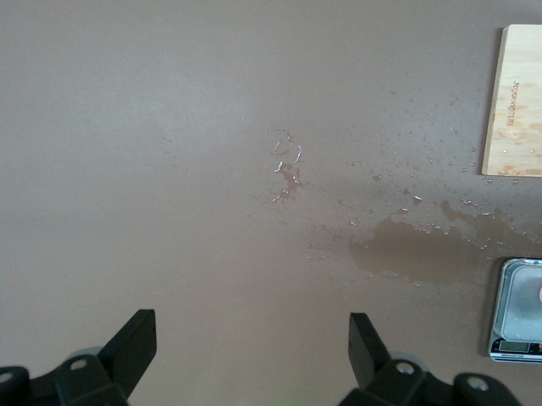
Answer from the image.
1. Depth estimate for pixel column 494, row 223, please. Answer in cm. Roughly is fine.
59
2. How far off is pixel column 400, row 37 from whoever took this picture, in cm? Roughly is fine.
53
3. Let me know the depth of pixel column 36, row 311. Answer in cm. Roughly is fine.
64
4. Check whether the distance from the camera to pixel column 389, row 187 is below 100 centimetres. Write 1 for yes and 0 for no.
1
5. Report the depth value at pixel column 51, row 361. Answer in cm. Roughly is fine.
66
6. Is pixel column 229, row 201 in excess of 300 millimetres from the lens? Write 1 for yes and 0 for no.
1
